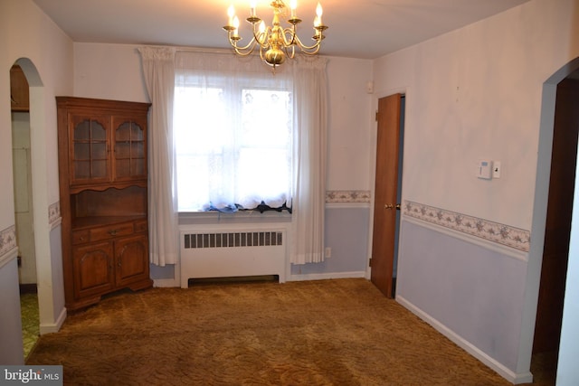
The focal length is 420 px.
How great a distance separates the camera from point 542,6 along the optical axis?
2.57 m

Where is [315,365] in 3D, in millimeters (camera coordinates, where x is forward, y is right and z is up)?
(2977, 182, -1217)

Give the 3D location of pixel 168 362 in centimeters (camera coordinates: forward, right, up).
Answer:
(299, -86, -121)

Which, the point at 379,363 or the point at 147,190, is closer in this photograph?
the point at 379,363

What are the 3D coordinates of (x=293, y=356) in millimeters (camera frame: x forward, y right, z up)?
(3104, 30, -1203)

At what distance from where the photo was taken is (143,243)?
14.0 feet

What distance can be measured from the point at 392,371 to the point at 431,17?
2.54 m

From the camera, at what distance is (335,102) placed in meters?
4.68

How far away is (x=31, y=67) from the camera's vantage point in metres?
2.95

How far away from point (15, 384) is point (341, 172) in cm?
351

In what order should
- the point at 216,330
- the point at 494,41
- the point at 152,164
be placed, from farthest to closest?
the point at 152,164, the point at 216,330, the point at 494,41

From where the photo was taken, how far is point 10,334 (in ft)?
8.11

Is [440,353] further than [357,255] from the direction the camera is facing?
No

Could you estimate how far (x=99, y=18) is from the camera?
327cm

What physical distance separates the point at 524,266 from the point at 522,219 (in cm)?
31

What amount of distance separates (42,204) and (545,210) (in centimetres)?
357

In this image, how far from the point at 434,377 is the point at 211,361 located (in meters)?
1.55

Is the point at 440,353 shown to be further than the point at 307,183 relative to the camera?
No

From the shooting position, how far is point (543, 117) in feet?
8.59

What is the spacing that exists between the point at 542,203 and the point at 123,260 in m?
3.58

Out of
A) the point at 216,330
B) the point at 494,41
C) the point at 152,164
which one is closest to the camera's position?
the point at 494,41

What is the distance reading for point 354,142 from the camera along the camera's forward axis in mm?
4777

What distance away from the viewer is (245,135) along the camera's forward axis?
4418 mm
